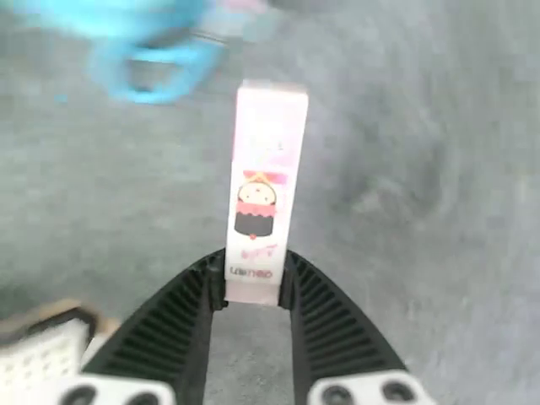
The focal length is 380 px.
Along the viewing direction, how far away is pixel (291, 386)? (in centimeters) 26.1 centimetres
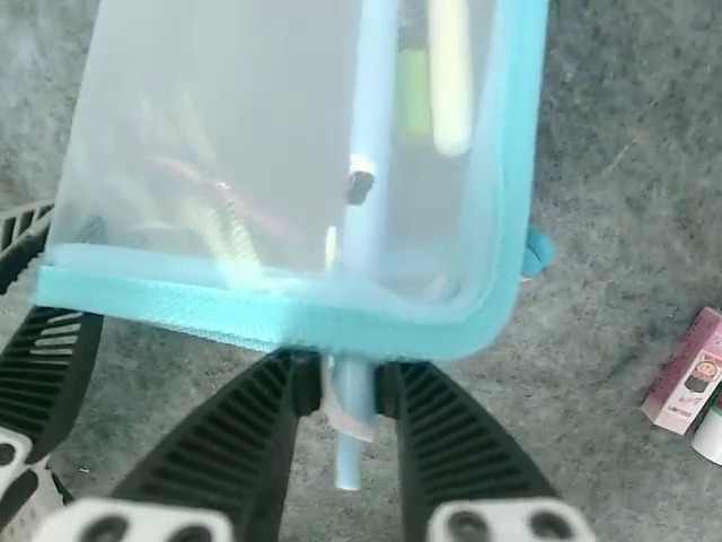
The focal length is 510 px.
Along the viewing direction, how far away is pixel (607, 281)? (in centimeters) 23.8 centimetres
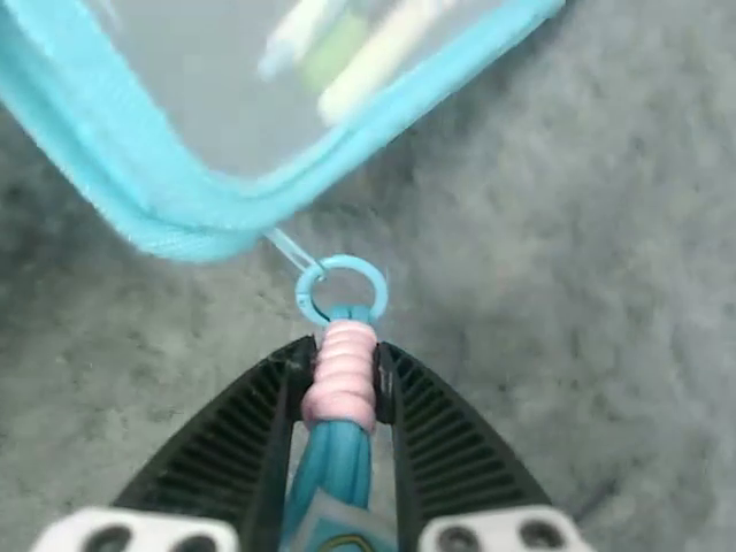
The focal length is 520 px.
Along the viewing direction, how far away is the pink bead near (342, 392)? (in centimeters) 12.1 centimetres
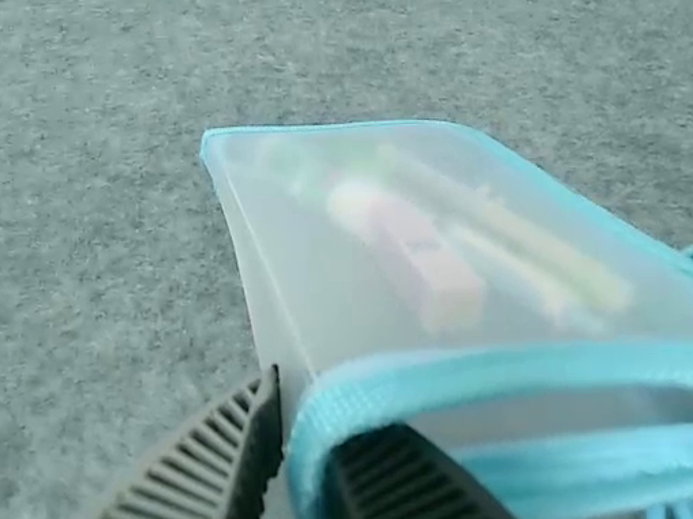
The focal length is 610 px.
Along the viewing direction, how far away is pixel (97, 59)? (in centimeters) 30.8 centimetres
